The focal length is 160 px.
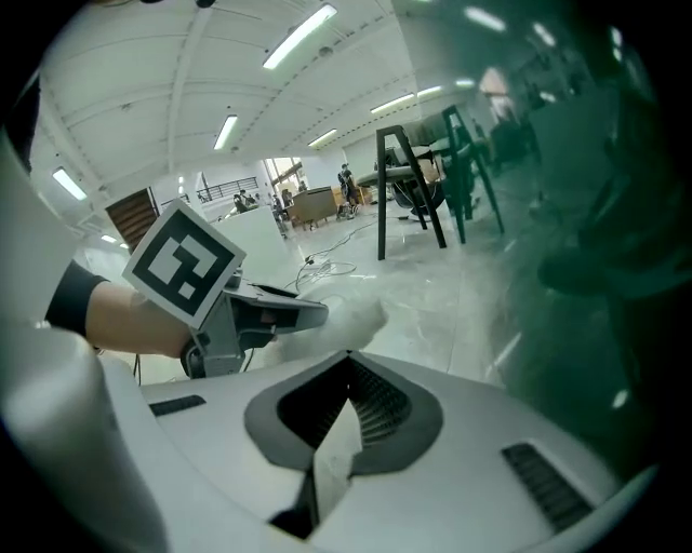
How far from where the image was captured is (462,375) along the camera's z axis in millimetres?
259

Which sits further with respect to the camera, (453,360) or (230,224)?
(230,224)

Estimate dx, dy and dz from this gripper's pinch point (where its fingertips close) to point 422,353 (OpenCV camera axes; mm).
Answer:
(180, 130, 232)

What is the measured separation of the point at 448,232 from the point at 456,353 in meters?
0.896

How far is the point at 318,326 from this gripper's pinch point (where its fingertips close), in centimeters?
8.4

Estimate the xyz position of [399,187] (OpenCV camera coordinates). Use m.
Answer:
(0.438, -0.741, 1.252)

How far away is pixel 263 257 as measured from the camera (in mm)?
1490

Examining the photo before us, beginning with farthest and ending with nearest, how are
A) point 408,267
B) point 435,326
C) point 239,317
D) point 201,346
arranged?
point 408,267, point 435,326, point 239,317, point 201,346

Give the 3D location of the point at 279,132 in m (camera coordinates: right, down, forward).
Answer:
(-1.785, -3.751, 3.297)

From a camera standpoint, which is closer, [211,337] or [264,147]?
[211,337]

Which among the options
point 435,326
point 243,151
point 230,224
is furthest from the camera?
point 243,151

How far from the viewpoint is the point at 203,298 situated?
0.085m

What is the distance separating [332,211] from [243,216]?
222.6 cm

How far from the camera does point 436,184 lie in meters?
1.133

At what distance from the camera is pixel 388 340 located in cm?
40.2

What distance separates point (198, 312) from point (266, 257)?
1.604 m

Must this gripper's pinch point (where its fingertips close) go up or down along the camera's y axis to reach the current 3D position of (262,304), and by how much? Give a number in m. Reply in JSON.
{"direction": "up", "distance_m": 0.029}

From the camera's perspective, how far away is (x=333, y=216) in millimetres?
3419

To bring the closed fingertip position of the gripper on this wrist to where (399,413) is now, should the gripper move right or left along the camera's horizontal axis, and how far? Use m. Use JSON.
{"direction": "right", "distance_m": 0.030}

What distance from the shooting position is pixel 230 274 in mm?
95

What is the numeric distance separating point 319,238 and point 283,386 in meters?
2.053

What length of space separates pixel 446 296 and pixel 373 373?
49.7cm

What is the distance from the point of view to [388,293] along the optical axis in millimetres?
588

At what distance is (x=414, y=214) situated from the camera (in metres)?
1.408

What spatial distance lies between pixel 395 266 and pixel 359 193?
16.825 ft

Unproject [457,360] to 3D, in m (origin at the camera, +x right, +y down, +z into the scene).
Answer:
(0.238, 0.184, 0.290)

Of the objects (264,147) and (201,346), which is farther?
(264,147)
